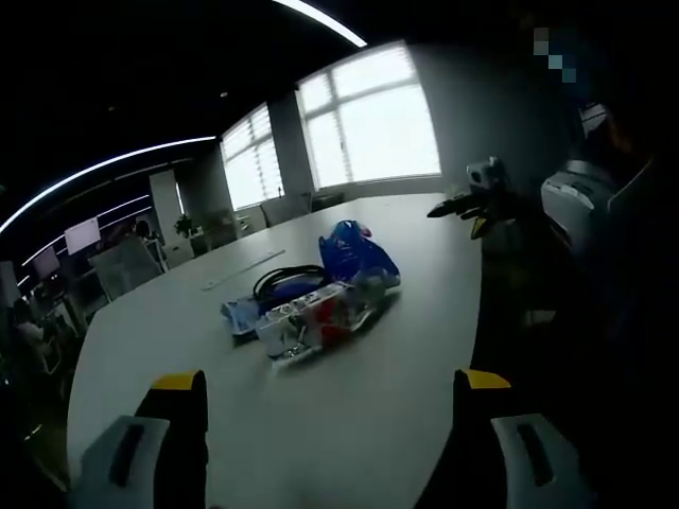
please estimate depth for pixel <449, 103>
About 162 centimeters from the camera.
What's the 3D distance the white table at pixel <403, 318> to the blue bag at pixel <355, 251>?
13 centimeters or so.
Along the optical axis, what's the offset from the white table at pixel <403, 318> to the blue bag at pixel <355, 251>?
The blue bag at pixel <355, 251> is farther by 7 centimeters.
